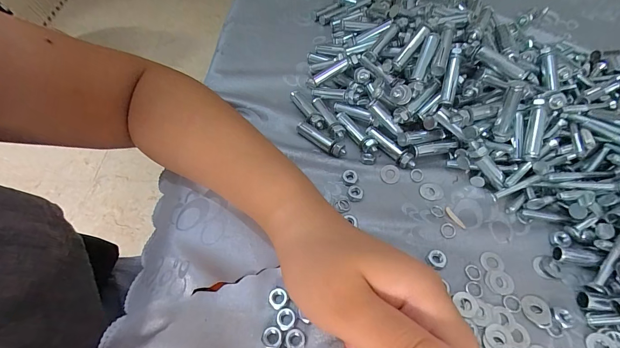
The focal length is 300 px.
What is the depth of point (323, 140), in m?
0.279
